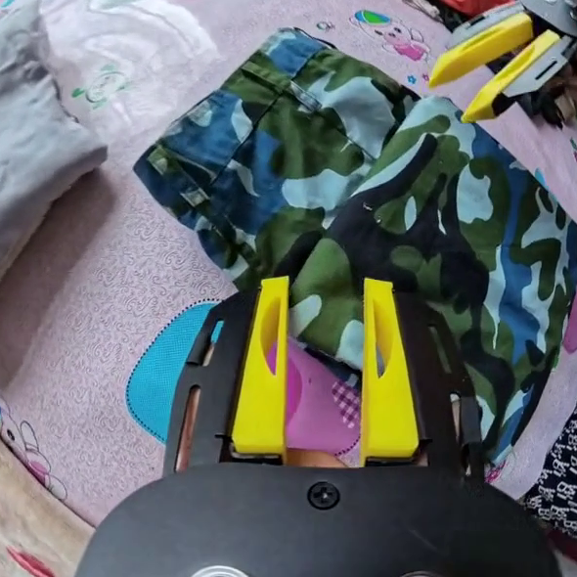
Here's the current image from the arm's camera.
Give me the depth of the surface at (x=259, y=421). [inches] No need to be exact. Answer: Its depth is about 3 inches.
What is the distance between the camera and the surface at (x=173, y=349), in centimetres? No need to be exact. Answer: It's about 22 centimetres away.
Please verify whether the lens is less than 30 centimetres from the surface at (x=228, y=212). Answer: yes
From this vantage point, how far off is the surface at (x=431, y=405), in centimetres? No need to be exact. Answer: Roughly 7 centimetres.
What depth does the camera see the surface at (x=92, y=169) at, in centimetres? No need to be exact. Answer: 21 centimetres.
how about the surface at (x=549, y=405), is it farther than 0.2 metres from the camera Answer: yes
